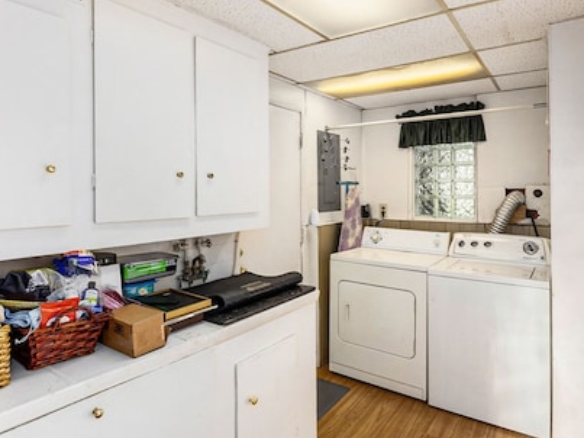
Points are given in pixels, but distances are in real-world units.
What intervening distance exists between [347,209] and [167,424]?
97.3 inches

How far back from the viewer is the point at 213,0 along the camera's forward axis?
1.63 m

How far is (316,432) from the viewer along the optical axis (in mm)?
2342

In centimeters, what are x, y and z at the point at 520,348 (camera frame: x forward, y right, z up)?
(236, 142, -79)

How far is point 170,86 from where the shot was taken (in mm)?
1661

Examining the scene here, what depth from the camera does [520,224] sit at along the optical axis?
300cm

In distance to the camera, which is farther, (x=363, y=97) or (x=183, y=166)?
(x=363, y=97)

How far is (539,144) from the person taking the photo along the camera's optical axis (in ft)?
9.59

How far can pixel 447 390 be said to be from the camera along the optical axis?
2.68 metres

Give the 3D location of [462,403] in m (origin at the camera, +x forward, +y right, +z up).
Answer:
(2.62, 1.16, -1.23)

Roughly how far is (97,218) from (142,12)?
86cm

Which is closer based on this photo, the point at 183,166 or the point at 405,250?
the point at 183,166

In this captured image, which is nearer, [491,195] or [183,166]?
[183,166]

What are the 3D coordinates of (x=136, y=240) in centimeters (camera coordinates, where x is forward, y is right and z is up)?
(162, -64, -8)

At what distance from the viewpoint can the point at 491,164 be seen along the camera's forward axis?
314 cm

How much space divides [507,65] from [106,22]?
2426 mm

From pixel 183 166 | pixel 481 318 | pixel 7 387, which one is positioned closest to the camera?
pixel 7 387

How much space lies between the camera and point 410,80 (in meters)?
2.84

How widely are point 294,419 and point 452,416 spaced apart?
127 centimetres

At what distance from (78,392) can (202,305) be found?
0.57 metres

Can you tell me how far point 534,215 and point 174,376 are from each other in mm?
2847

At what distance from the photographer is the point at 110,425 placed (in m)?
1.27

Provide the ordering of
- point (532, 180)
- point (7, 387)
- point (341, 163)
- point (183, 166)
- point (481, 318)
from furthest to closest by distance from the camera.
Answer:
point (341, 163), point (532, 180), point (481, 318), point (183, 166), point (7, 387)
